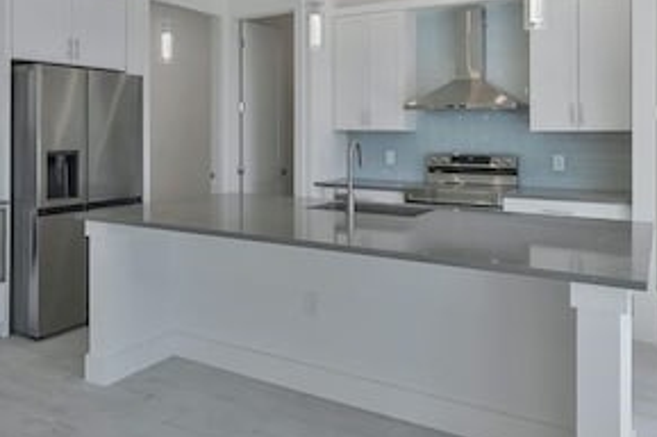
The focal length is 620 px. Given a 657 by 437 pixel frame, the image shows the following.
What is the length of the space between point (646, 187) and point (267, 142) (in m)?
3.13

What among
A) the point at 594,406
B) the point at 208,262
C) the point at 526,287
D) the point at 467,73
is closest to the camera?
the point at 594,406

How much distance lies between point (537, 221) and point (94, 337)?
2.20 m

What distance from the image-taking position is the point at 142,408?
2948 millimetres

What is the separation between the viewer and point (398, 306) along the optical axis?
2873mm

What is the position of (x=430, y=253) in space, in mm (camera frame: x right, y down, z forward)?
(321, 98, 2053)

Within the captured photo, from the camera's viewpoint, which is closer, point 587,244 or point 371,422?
point 587,244

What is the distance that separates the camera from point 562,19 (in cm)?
421

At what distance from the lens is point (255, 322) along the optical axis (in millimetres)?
3304

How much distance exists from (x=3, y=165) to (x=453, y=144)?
11.1ft

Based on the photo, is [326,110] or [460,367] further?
[326,110]

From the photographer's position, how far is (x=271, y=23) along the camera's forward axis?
18.5ft

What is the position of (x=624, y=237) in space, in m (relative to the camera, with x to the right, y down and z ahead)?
(1.09, 0.05, 2.41)

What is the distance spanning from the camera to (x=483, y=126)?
16.6 ft

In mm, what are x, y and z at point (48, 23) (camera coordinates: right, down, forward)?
(-1839, -1279, 3807)

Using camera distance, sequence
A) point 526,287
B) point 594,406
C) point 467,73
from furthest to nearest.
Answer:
1. point 467,73
2. point 526,287
3. point 594,406

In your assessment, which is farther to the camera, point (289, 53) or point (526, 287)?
point (289, 53)

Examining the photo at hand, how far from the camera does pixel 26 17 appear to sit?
367 cm

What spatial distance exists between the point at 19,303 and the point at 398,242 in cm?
277

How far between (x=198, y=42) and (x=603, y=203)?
3433 mm

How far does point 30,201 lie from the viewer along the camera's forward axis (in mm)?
3734

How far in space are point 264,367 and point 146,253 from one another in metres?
0.87

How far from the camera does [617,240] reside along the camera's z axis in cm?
237
